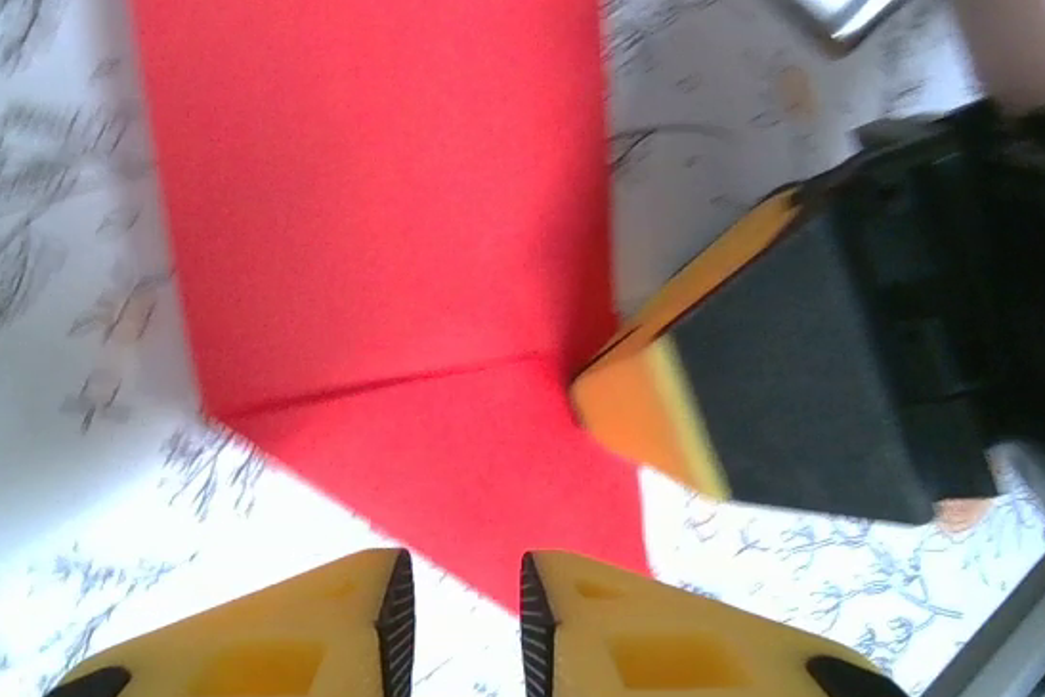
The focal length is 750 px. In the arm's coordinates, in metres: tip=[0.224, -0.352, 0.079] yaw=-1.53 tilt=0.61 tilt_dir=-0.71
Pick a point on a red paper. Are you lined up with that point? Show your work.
Red paper: at (367, 27)
Going straight down, the gripper lands at: (330, 476)
Gap right in the image ~ 0.009 m
Gap up in the image ~ 0.091 m
Image right, in the arm's axes = (cos(yaw), sin(yaw)) = (cos(-1.53), sin(-1.53)) = (0.041, -0.999)
Image up, in the arm's axes = (-sin(yaw), cos(yaw)) = (0.999, 0.041)
Move = gap right * image right + gap up * image up = 0.009 * (0.041, -0.999) + 0.091 * (0.999, 0.041) = (0.091, -0.005) m
Target = tip + move = (0.224, -0.352) + (0.091, -0.005) = (0.315, -0.357) m
Distance to move = sqrt(0.091**2 + (-0.005)**2) = 0.091 m
Lined up (within 0.02 m)? 0.091 >= 0.02, so no
